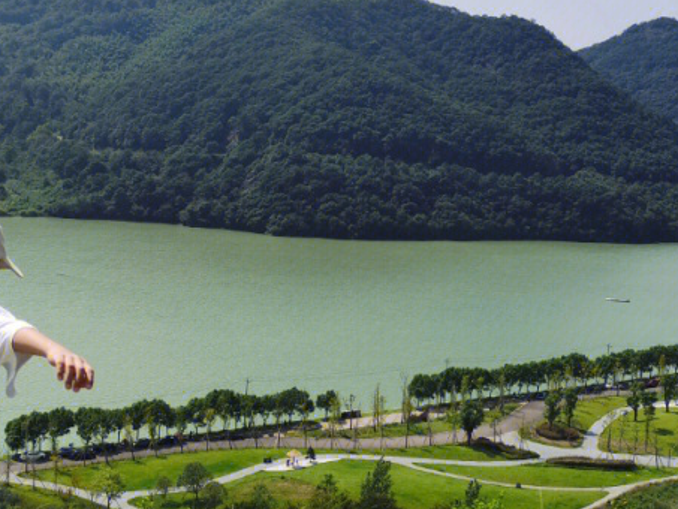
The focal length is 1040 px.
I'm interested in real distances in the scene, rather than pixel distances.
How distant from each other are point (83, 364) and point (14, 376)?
42 cm

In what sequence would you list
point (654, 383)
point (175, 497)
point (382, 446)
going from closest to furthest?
point (175, 497)
point (382, 446)
point (654, 383)

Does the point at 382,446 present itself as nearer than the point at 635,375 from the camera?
Yes

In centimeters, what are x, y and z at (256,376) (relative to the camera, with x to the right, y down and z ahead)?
(-381, 569, 4998)

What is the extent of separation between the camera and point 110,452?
138 ft

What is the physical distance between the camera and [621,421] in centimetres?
4898

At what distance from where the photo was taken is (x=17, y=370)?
290 cm

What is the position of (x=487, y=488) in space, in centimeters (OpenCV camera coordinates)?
(513, 800, 3633)

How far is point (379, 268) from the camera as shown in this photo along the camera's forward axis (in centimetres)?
7709

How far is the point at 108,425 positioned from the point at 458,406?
53.5 feet

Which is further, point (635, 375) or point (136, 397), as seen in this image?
point (635, 375)

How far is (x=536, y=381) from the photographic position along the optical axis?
5267 centimetres

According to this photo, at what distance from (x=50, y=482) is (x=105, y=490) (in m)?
2.51

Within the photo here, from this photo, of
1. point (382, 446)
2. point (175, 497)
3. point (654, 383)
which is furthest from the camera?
point (654, 383)

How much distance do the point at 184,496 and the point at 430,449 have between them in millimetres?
12826

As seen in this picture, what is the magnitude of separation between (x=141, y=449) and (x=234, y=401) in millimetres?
4109

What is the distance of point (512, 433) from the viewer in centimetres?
4689

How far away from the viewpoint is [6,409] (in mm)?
45968

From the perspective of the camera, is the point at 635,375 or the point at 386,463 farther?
the point at 635,375

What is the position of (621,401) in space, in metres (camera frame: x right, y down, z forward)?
(14.41, 7.46, 53.01)

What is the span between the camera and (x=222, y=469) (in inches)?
1578

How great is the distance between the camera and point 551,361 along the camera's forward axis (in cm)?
5343

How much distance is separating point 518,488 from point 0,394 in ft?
117
